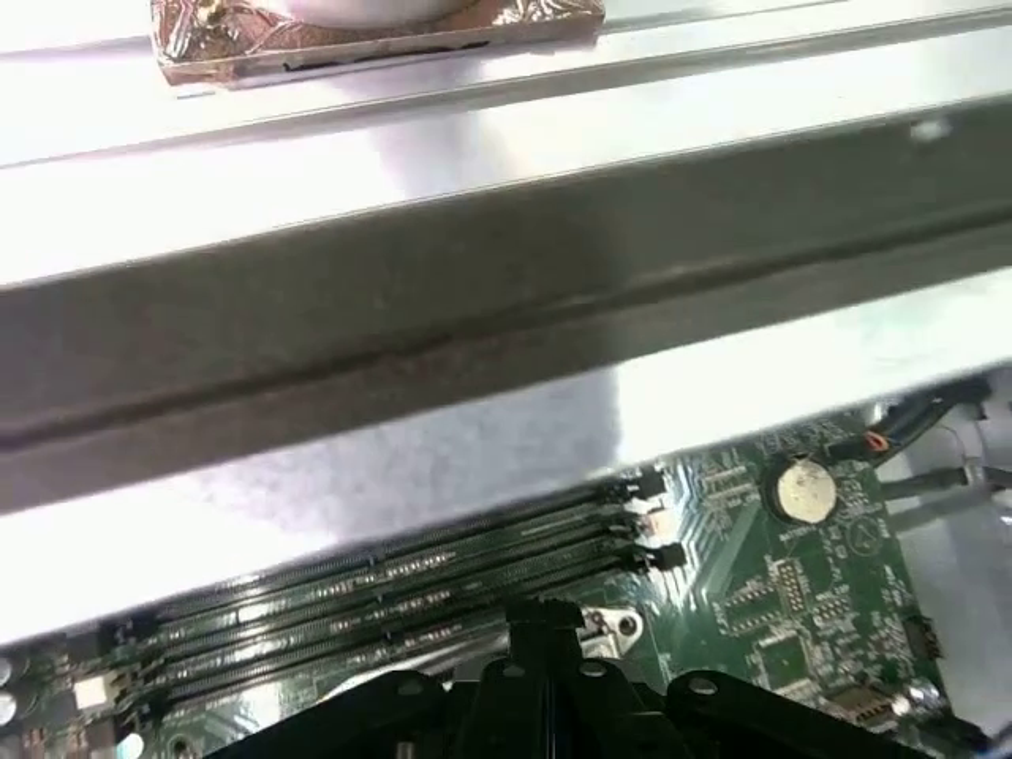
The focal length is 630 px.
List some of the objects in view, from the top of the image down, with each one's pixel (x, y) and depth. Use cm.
- black cable: [906, 421]; 22.0 cm
- black cable: [944, 478]; 22.8 cm
- black memory slot: [568, 568]; 18.6 cm
- black memory slot: [487, 585]; 18.2 cm
- black memory slot: [249, 587]; 17.3 cm
- green circuit board: [810, 615]; 19.7 cm
- black memory slot: [241, 625]; 17.1 cm
- black memory slot: [481, 625]; 18.0 cm

